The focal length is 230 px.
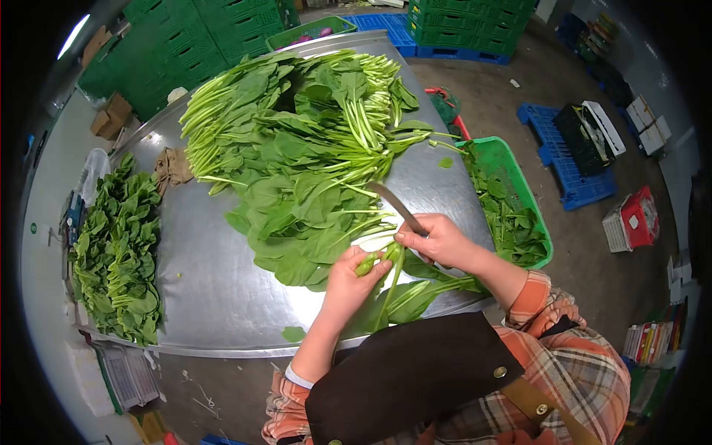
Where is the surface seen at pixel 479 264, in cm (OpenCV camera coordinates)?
(16.6, 5.4, 28.4)

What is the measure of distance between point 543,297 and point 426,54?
93.03 inches

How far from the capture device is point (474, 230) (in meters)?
0.512

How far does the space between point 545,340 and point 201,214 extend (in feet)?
2.767

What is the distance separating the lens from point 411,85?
2.153 feet

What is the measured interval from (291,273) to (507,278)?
41.8 centimetres

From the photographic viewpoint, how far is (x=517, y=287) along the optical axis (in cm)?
27.7

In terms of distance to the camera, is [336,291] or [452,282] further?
[452,282]

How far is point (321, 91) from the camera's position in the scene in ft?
1.429

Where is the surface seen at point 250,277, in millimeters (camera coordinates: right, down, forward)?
(-280, 129, 519)

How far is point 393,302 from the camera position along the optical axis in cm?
47.1

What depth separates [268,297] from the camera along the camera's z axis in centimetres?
50.4

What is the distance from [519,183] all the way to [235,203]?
1.092 metres

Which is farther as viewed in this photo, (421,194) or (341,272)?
(421,194)

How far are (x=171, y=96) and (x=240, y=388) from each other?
2459 millimetres

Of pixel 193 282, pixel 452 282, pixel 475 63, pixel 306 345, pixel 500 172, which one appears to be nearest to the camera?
pixel 306 345

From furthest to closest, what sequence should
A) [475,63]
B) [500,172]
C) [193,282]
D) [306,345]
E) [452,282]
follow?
[475,63], [500,172], [193,282], [452,282], [306,345]

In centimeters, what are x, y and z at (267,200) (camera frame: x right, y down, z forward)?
(-22.1, -6.2, 50.4)

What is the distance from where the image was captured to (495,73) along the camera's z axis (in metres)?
1.659

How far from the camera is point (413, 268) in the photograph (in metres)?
0.487

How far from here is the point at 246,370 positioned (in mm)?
1131

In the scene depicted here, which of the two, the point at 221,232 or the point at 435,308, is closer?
the point at 435,308

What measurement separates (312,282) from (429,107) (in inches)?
23.86
